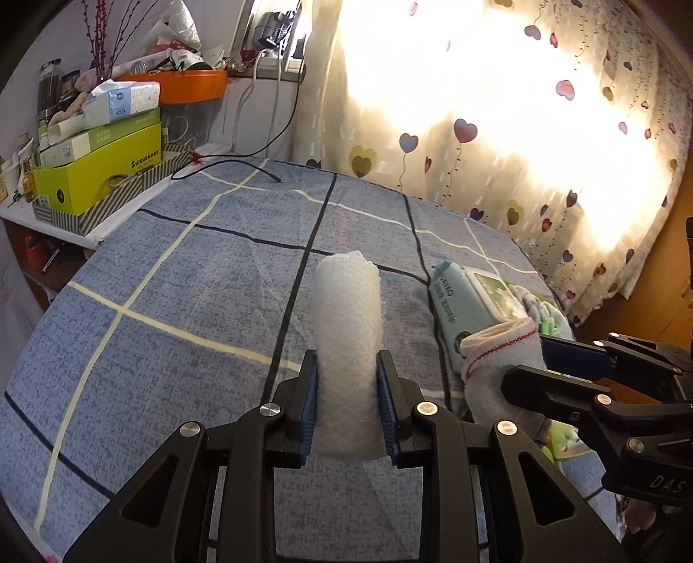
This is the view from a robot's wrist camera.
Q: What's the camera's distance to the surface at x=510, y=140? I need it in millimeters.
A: 511
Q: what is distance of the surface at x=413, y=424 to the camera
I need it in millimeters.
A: 75
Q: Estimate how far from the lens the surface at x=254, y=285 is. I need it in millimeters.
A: 264
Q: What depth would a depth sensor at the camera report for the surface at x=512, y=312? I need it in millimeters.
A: 233
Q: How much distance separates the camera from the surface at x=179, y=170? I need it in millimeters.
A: 431
